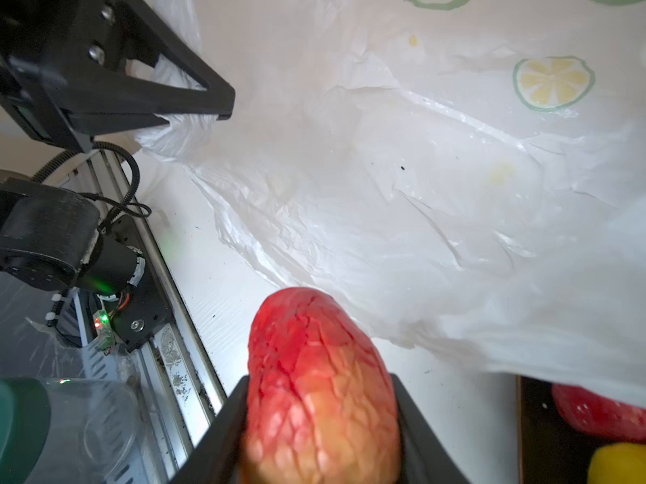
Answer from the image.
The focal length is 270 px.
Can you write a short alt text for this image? A gripper holds a wrinkled red and orange object near a white plastic bag, while another robot gripper pinches the bag.
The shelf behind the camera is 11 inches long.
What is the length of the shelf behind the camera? The shelf behind the camera is 11 inches long.
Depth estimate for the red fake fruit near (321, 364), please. About 0.071 m from the camera.
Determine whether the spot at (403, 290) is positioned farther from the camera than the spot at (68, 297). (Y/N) N
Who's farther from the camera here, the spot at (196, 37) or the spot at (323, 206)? The spot at (323, 206) sits farther back.
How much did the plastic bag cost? Can't tell from the photo.
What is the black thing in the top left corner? A robot gripper
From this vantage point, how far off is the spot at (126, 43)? Close to 0.139 m.
